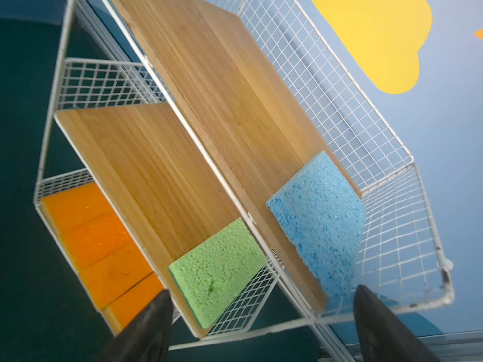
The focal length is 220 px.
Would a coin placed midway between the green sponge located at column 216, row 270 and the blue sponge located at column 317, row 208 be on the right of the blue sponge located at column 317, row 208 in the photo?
no
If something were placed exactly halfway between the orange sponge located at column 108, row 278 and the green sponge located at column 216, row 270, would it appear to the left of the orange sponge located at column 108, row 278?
no
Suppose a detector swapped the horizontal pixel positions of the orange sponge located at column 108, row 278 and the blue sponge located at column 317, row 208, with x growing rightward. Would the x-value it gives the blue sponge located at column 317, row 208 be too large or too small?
too small
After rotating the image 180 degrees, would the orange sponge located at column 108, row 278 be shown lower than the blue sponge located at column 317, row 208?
no
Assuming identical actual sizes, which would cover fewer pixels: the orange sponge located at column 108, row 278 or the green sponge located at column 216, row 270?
the orange sponge
